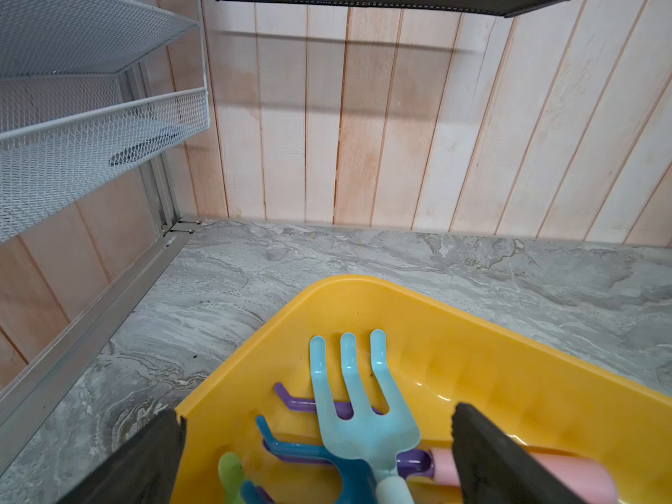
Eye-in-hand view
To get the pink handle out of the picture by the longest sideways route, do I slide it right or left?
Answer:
left
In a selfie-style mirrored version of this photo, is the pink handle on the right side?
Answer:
no
